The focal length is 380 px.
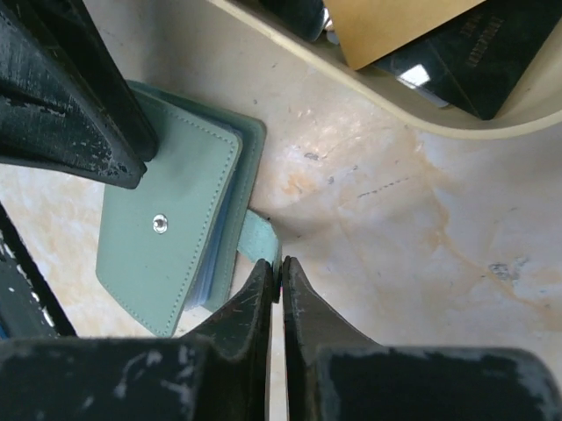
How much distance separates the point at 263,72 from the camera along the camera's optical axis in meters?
0.16

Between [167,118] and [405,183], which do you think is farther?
[167,118]

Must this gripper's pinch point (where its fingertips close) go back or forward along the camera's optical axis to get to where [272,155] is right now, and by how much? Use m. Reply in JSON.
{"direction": "forward", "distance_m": 0.020}

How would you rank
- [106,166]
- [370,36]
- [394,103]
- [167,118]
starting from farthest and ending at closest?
[167,118] → [106,166] → [370,36] → [394,103]

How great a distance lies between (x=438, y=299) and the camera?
15.3 centimetres

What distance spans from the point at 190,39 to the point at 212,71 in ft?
0.06

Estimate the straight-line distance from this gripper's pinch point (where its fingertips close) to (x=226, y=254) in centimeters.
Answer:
4.4

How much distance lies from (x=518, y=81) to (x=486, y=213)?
48mm

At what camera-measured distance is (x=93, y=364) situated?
0.03m

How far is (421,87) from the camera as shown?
12.5cm

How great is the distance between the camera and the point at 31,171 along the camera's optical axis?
0.805 ft

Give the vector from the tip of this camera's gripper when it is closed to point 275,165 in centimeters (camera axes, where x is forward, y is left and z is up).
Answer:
(2.1, 0.2, 4.2)

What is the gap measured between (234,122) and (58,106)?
68 millimetres

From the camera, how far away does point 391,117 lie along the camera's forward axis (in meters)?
0.14

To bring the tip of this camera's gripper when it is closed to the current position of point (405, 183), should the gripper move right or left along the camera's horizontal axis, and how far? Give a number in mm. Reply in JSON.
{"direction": "right", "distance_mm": 49}

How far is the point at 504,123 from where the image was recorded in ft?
0.32

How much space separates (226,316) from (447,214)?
97mm

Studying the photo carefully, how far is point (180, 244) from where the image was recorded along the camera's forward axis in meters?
0.17

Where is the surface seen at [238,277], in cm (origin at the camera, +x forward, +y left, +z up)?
(19.4, 2.2, -3.4)

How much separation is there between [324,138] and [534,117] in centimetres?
8.0

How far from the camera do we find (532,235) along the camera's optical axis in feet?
0.44

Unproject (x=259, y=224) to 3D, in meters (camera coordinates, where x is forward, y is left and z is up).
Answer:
(0.177, 0.010, -0.007)

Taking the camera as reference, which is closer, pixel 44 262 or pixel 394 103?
pixel 394 103

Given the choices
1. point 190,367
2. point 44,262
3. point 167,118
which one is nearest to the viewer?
point 190,367

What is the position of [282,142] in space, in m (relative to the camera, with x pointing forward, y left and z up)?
(0.165, -0.001, 0.029)

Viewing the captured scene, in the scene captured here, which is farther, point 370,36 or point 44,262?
point 44,262

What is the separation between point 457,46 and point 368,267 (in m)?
0.09
